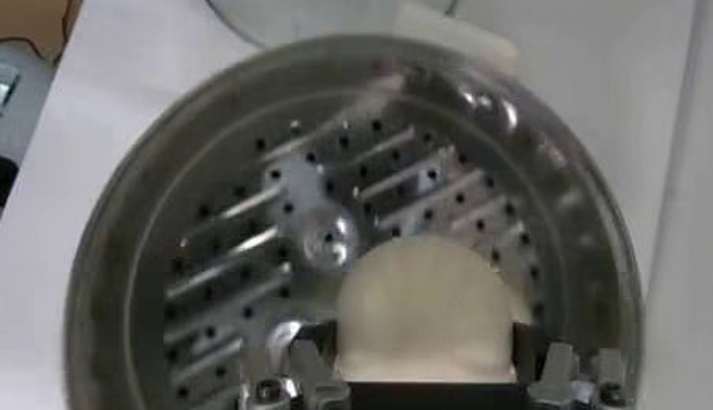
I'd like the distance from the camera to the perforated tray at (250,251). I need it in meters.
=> 0.330 meters
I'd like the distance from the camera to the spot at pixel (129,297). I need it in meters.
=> 0.306 meters
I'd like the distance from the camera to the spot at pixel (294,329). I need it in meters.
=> 0.325 meters
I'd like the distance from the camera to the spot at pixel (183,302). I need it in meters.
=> 0.322 meters
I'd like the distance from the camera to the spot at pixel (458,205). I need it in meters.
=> 0.344 meters
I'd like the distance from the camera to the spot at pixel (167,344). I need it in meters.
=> 0.318 meters
